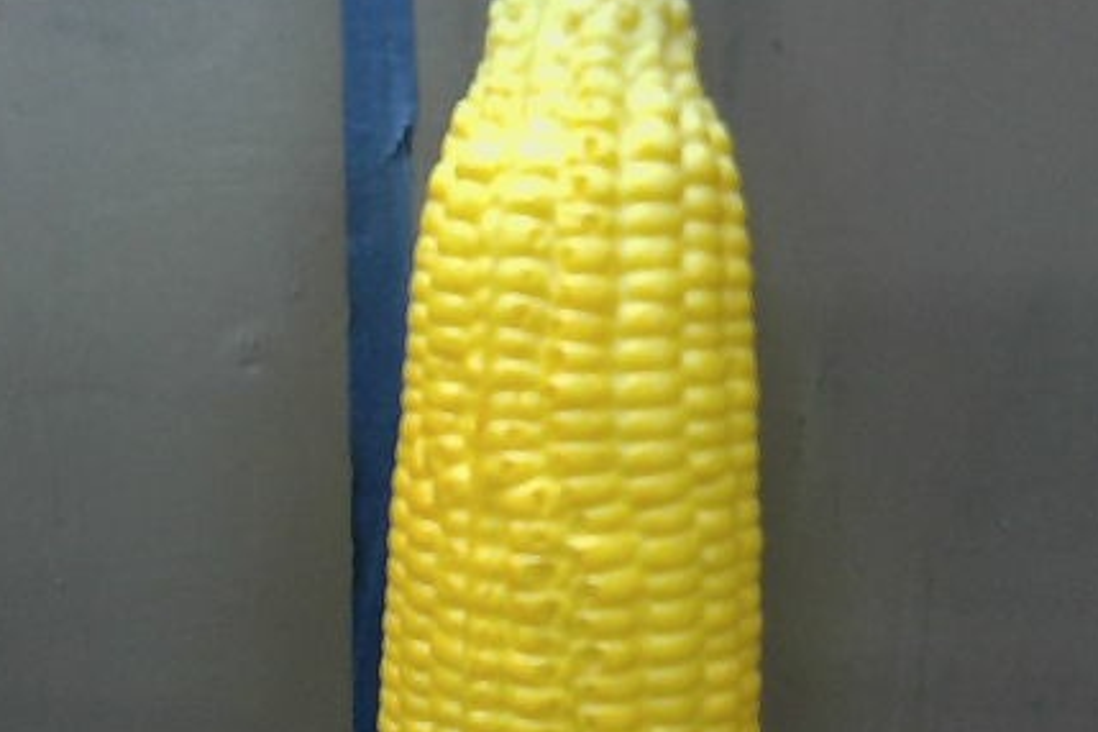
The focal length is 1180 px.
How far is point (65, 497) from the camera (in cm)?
19.1
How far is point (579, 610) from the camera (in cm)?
13.4
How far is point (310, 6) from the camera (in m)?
0.168
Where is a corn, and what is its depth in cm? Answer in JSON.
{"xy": [569, 707], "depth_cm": 13.7}
